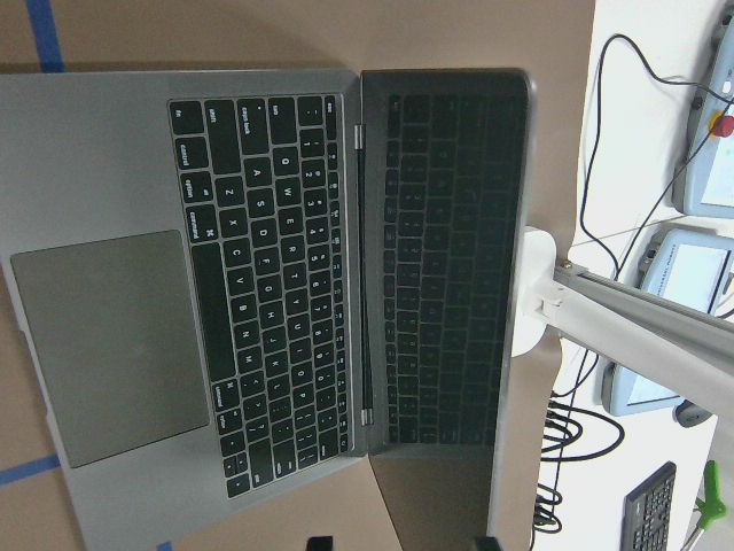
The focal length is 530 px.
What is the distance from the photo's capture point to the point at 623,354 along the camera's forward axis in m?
0.39

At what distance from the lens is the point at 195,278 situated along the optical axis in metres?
0.33

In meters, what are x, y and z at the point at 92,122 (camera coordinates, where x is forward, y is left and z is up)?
(0.273, 0.141, 0.080)

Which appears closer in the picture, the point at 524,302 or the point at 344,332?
the point at 344,332

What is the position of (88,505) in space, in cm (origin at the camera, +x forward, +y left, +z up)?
(33.6, 17.6, -14.4)

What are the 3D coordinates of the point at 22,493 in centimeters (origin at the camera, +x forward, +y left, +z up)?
(31.9, 20.8, -13.0)

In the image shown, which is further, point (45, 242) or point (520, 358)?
point (520, 358)

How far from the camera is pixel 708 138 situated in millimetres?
729

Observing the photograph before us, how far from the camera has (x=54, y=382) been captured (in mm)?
303

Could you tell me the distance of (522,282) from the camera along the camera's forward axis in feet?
1.52

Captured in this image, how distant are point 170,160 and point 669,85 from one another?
2.174ft

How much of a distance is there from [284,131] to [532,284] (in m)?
0.26

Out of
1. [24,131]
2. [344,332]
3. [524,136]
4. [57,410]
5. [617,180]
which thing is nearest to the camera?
[524,136]

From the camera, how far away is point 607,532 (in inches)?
38.77

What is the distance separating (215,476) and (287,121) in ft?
0.82

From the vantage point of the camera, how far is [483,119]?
0.24m

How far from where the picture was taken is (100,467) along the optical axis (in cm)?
33.2

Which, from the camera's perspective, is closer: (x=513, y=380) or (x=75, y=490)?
(x=75, y=490)

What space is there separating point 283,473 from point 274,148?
0.799 feet

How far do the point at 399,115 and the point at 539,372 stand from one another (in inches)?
13.54

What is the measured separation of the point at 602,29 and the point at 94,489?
657 mm

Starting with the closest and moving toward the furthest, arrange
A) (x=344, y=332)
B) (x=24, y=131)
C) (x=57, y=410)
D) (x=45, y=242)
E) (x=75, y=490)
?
(x=24, y=131) → (x=45, y=242) → (x=57, y=410) → (x=75, y=490) → (x=344, y=332)

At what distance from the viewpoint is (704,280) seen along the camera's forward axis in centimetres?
83.9
